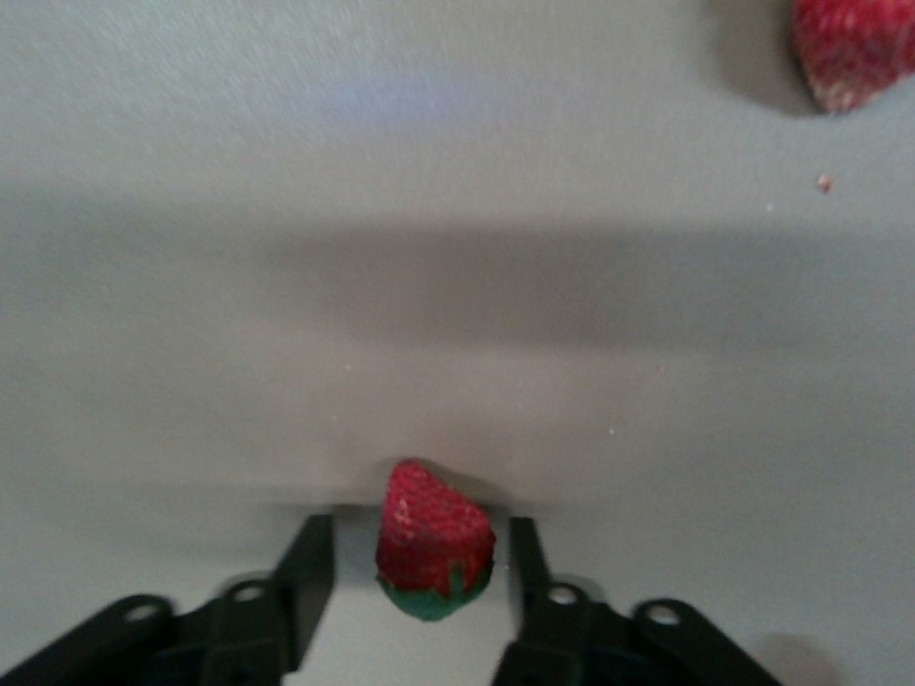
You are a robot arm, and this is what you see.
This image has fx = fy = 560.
Is the strawberry more than 10 millimeters wide, edge to edge?
Yes
Give the depth of the strawberry relative to the camera. Use a full sentence.
In camera coordinates, the strawberry has a depth of 137 millimeters.
